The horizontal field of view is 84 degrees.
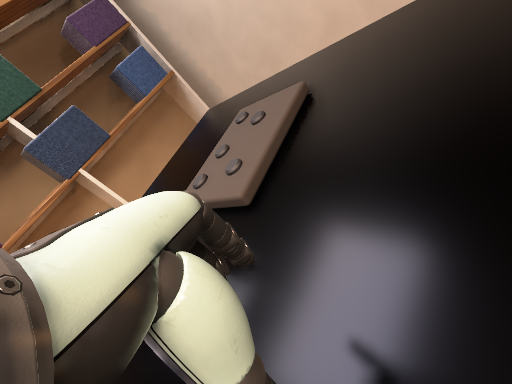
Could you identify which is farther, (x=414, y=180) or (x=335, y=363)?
(x=414, y=180)

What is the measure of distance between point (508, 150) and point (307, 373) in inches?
9.87

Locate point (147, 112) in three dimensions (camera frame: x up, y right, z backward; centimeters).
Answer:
(71.7, -97.9, -256.9)

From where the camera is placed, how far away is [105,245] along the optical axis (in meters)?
0.07

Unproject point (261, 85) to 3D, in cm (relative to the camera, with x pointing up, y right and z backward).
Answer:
(30.9, 1.6, -82.6)

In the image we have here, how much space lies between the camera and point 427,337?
0.19 metres

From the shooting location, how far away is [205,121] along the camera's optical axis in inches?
38.05

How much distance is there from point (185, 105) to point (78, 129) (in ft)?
3.41

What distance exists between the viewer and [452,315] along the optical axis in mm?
193

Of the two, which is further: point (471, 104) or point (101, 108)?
point (101, 108)

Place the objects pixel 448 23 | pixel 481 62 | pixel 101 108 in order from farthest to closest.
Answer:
1. pixel 101 108
2. pixel 448 23
3. pixel 481 62

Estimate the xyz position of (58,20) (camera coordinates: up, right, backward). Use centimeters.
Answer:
(129.6, -149.3, -215.2)

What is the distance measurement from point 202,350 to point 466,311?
0.627ft

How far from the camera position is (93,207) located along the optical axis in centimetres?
220.2

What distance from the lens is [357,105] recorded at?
436mm

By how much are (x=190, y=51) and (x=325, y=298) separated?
269.9 centimetres

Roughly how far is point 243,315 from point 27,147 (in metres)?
2.09

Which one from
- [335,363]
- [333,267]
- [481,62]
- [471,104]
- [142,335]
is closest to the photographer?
[142,335]

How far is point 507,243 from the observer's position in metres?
0.20

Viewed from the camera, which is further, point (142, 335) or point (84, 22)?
point (84, 22)

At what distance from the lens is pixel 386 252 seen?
0.25m

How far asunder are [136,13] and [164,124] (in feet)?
3.07

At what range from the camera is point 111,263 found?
0.222 feet
